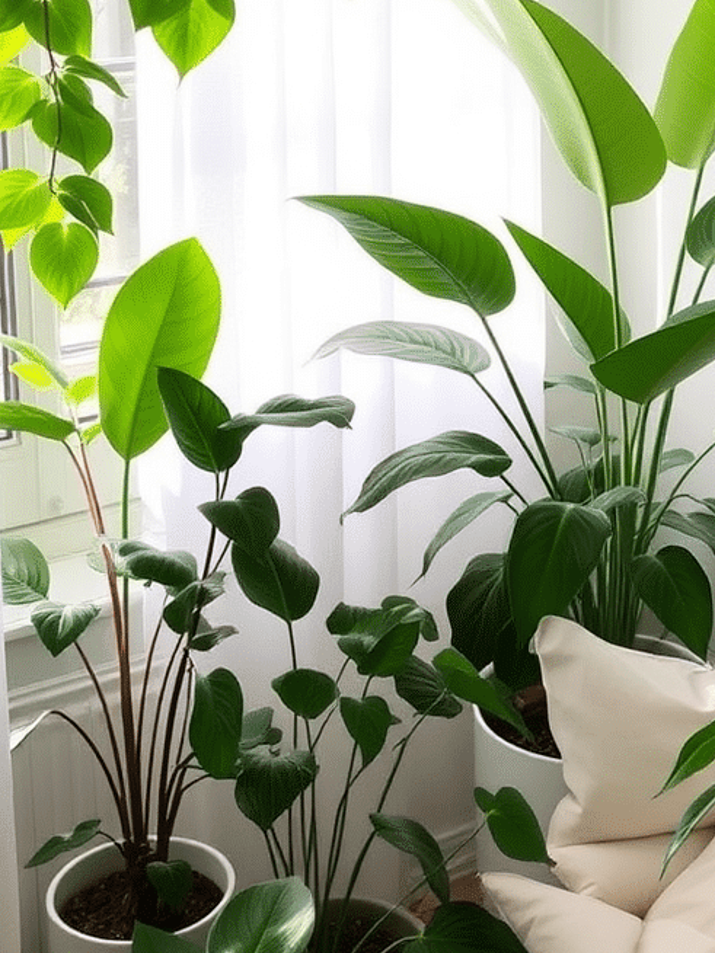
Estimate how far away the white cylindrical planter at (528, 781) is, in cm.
278.3
